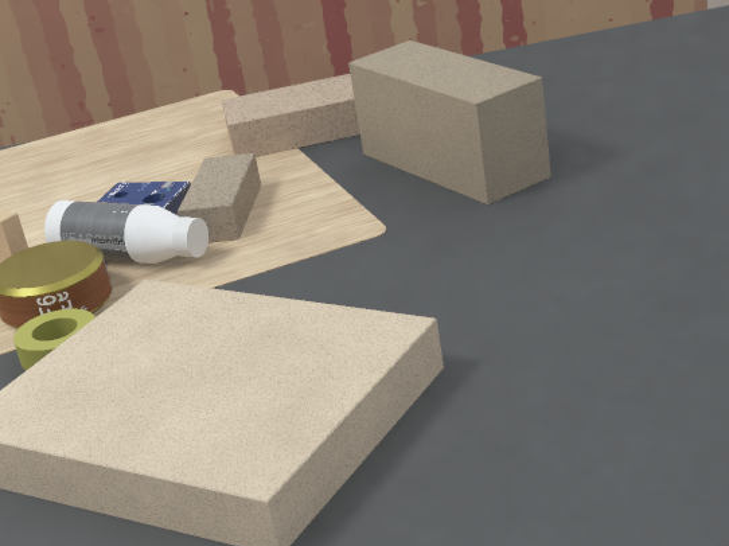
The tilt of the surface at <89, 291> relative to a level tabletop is 90 deg.
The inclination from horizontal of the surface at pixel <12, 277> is 0 deg.
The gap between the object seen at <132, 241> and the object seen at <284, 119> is 167 mm.
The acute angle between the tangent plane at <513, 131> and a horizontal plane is 90 deg.
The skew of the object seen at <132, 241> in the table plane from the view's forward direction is 60 deg.
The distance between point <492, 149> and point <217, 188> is 224 mm.
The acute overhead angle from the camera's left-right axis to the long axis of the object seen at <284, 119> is 10 deg.
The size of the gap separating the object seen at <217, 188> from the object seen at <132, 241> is 6 mm.
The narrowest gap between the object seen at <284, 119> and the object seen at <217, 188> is 62 mm.
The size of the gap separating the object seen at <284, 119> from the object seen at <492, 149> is 29 mm.
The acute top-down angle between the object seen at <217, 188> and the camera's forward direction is 10 deg.
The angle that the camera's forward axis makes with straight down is 64 deg.
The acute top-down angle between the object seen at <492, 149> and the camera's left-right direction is 55 deg.
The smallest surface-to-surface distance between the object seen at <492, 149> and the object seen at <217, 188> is 97 mm.
